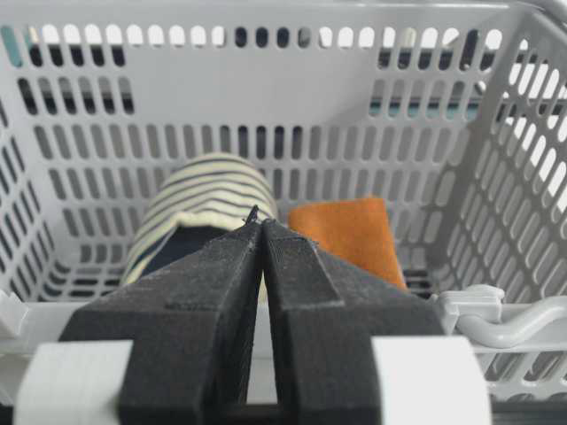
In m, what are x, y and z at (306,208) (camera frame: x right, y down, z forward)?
(0.026, 0.000, 0.445)

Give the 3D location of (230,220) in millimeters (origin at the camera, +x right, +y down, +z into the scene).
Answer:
(-29, 8, 382)

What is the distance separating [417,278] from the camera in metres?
0.535

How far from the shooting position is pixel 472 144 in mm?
480

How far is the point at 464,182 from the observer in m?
0.498

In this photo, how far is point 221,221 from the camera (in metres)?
0.379

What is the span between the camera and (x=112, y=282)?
0.535 meters

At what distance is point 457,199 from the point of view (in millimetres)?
509

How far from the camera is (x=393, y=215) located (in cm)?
52.9

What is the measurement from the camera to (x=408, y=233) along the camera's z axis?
543 millimetres

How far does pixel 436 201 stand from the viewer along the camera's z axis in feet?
1.712
